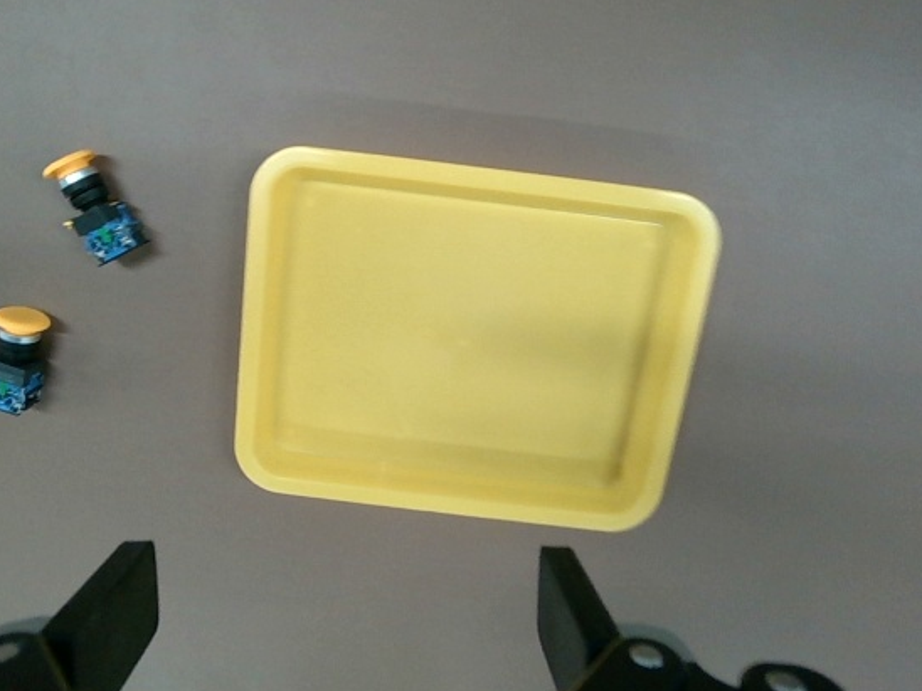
1. Forward distance along the tool axis, fingertips to the yellow button @ <21, 321>? No need to be exact.
13 inches
2. Question for the scene: gripper goes 6 inches ahead in its facing direction — is the yellow tray @ <470, 338> still beyond it? Return a boolean.
True
3. In the tool frame, what's the up/down move from the current aim to the yellow button @ <21, 321>? No need to be exact.
Up 1 inch
4. Tell me how to nudge the arm so it's aiming right at the yellow tray @ <470, 338>. No need to be exact.
Right 3 inches, up 0 inches
5. How much do the fingers need to go left or right to get in line with the yellow button @ <21, 321>? No need to be exact.
Left 11 inches
